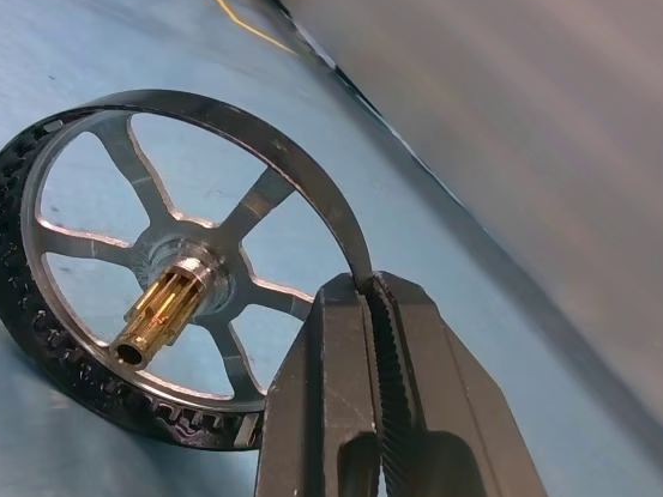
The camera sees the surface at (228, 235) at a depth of 10.5 centimetres.
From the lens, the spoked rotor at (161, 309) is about 10.1 centimetres away.
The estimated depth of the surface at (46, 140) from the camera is 10.2 centimetres.
